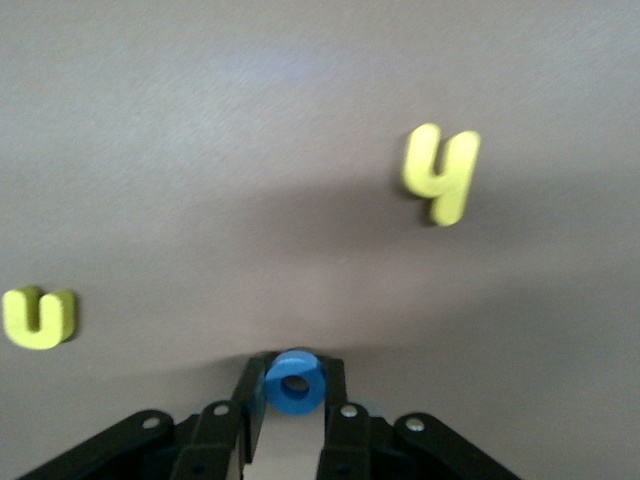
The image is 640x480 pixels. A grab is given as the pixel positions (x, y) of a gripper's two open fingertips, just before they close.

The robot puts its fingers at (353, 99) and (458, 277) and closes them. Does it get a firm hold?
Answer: No

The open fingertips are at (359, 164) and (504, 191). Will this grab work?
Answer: Yes

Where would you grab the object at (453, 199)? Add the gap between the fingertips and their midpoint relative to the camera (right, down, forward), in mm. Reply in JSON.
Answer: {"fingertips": [[372, 165], [492, 188]], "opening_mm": 46, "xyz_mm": [41, -24, 145]}

